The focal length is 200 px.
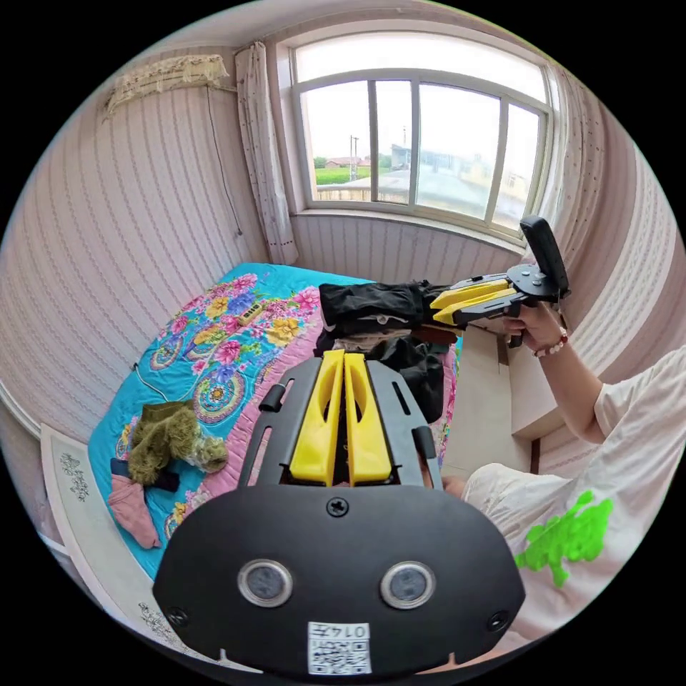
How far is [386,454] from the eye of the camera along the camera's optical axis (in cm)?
6.7

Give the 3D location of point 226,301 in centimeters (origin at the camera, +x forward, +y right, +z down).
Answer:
(125.5, -83.8, -33.9)

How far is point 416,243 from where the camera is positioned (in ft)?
4.569

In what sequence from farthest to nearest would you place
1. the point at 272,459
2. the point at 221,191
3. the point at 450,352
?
the point at 221,191 > the point at 450,352 > the point at 272,459

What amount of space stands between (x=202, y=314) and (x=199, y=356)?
412 mm

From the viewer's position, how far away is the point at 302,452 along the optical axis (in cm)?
6.6

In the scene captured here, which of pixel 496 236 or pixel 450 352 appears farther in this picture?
pixel 496 236

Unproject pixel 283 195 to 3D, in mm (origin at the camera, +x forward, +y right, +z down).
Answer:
(1423, -544, -1367)

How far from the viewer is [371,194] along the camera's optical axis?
4.553 ft

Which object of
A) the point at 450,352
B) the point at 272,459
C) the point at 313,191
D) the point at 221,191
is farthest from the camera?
the point at 313,191

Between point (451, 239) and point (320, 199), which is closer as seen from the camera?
point (451, 239)

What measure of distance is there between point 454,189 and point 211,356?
2.044m

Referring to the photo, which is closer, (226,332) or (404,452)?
(404,452)

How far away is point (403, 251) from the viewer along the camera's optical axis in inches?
58.90

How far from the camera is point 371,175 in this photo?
126.0 centimetres

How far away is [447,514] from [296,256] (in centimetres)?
220.9

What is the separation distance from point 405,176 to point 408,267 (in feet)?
2.542

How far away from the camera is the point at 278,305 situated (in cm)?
118.5

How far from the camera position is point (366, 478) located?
0.198 feet

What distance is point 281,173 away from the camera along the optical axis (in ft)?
4.145

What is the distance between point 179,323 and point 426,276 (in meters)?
2.005

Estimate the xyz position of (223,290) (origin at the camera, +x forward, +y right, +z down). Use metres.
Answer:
(1.354, -0.941, -0.460)

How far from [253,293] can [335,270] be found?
0.926m
